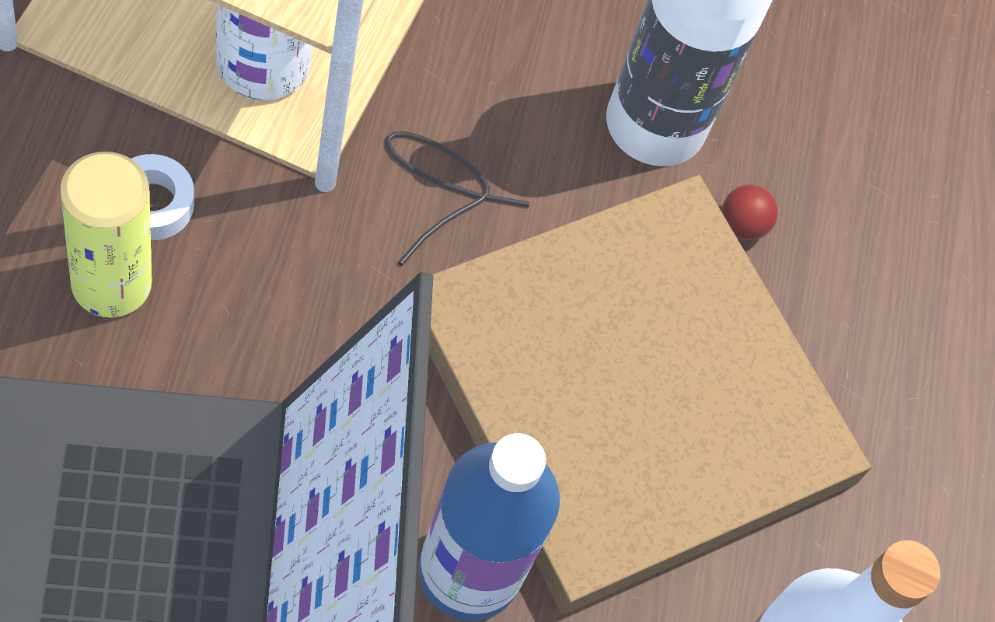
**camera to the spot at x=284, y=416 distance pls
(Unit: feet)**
4.0 feet.

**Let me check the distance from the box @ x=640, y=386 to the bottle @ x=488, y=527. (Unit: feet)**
0.7 feet.

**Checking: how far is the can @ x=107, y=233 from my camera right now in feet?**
3.8 feet.

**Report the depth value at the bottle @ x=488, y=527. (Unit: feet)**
3.5 feet.

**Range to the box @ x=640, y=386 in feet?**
4.1 feet.

